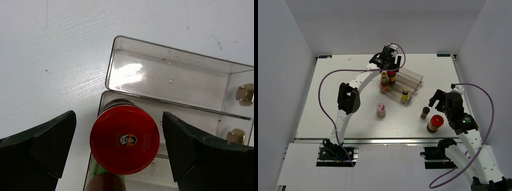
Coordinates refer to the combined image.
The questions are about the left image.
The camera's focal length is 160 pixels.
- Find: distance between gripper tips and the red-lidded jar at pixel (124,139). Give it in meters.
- 0.024 meters.
